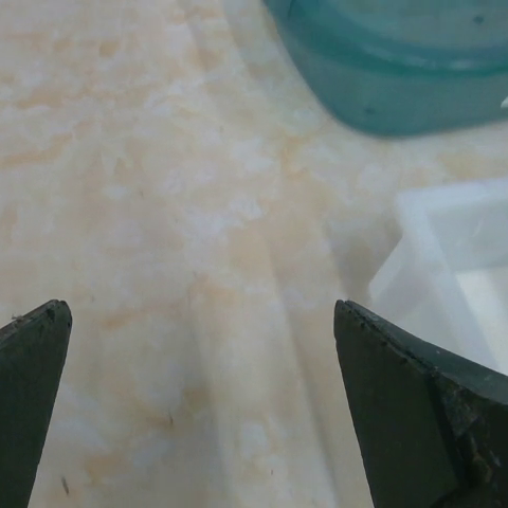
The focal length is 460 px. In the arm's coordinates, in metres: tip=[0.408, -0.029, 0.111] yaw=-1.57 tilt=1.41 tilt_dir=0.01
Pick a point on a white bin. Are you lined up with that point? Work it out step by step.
White bin: pixel (505, 280)
Going straight down, the gripper lands at: (210, 386)
Gap right in the picture ~ 0.162 m
Gap up in the picture ~ 0.056 m
Picture right, in the arm's axes = (cos(yaw), sin(yaw)) = (cos(-1.57), sin(-1.57)) = (0.001, -1.000)
Picture up, in the arm's axes = (-sin(yaw), cos(yaw)) = (1.000, 0.001)
Move = gap right * picture right + gap up * picture up = 0.162 * (0.001, -1.000) + 0.056 * (1.000, 0.001) = (0.056, -0.162) m
Goal = tip + move = (0.408, -0.029) + (0.056, -0.162) = (0.464, -0.191) m
Length of the move = sqrt(0.056**2 + (-0.162)**2) = 0.171 m
Lined up (within 0.02 m)? 0.171 >= 0.02, so no
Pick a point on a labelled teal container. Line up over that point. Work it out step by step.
Labelled teal container: pixel (415, 68)
Going straight down, the gripper lands at: (210, 386)
Gap right in the picture ~ 0.101 m
Gap up in the picture ~ 0.128 m
Picture right, in the arm's axes = (cos(yaw), sin(yaw)) = (cos(-1.57), sin(-1.57)) = (0.001, -1.000)
Picture up, in the arm's axes = (-sin(yaw), cos(yaw)) = (1.000, 0.001)
Move = gap right * picture right + gap up * picture up = 0.101 * (0.001, -1.000) + 0.128 * (1.000, 0.001) = (0.128, -0.101) m
Goal = tip + move = (0.408, -0.029) + (0.128, -0.101) = (0.536, -0.130) m
Length of the move = sqrt(0.128**2 + (-0.101)**2) = 0.163 m
Already lined up (within 0.02 m)? 0.163 >= 0.02, so no
